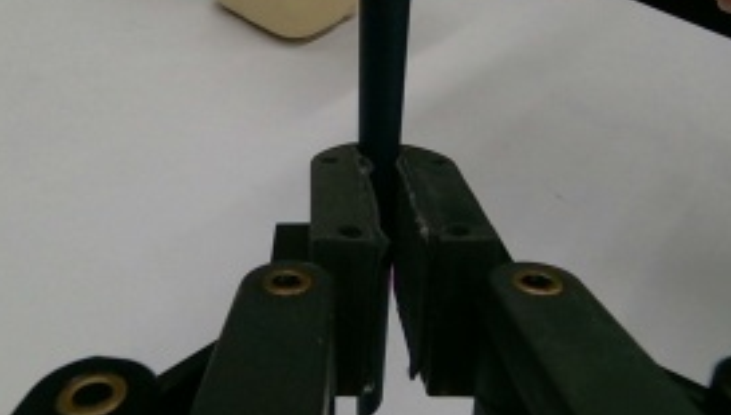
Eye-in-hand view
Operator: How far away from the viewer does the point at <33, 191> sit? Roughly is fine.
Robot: 0.24 metres
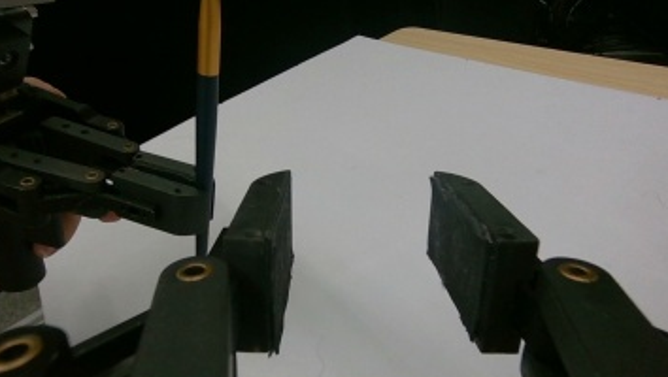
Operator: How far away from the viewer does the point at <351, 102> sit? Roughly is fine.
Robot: 0.47 metres
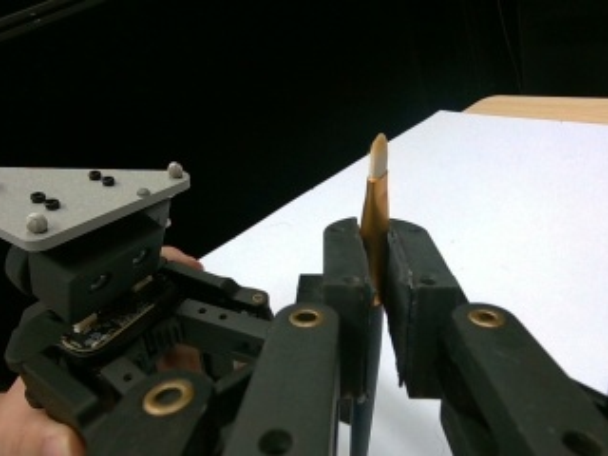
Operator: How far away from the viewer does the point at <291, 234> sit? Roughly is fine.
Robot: 0.49 metres
